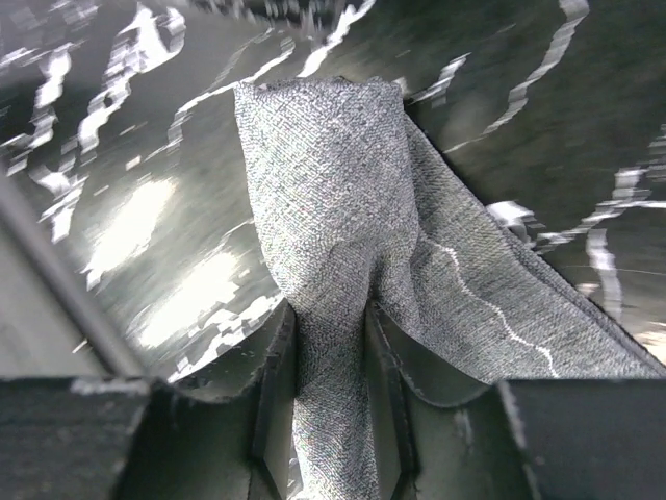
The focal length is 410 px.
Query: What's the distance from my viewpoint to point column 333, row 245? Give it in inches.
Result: 4.5in
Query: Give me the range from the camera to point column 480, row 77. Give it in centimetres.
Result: 12.6cm
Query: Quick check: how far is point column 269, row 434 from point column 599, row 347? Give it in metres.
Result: 0.111m
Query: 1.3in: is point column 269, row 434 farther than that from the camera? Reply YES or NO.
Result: YES
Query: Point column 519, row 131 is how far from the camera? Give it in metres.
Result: 0.126m
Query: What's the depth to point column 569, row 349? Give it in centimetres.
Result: 13.1cm
